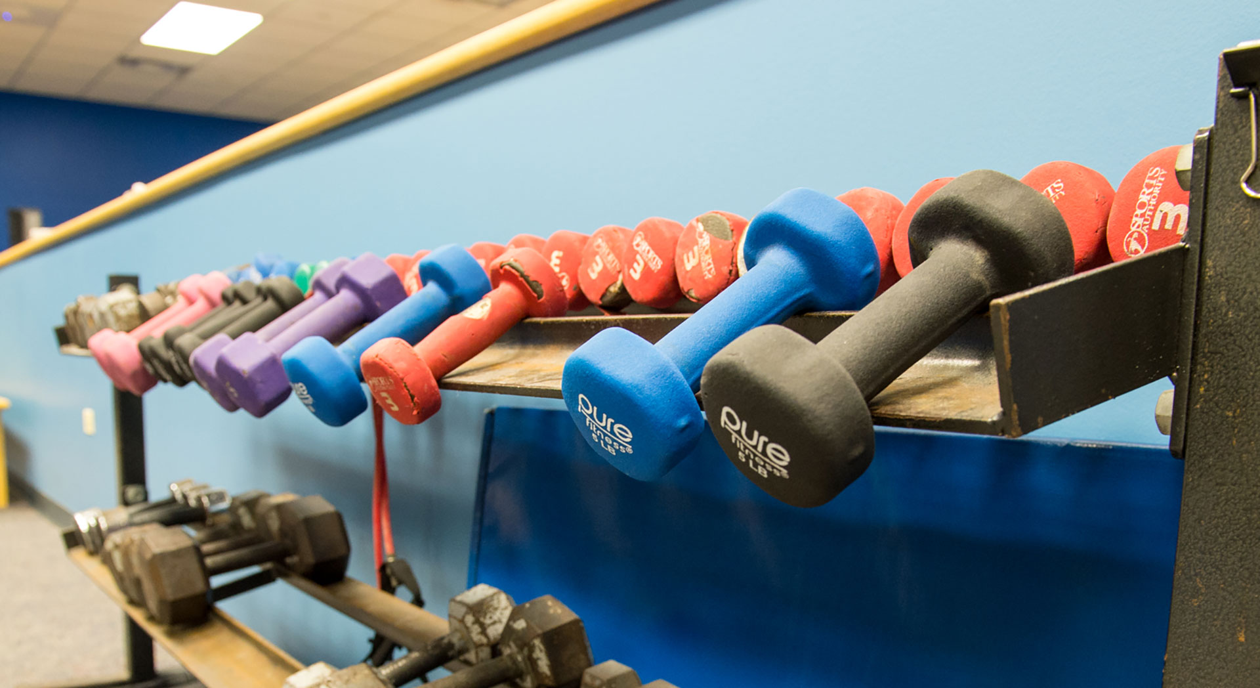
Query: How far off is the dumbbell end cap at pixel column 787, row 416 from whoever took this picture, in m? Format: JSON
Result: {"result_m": 0.369}
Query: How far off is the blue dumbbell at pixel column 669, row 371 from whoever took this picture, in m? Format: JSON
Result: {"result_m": 0.428}
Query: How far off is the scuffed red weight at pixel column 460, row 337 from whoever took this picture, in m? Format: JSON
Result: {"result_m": 0.629}
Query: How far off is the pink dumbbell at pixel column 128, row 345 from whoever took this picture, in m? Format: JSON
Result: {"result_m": 1.048}
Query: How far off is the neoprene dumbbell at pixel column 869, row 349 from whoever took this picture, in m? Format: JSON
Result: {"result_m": 0.381}
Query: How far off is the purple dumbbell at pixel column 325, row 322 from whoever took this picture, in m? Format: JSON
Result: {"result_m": 0.771}
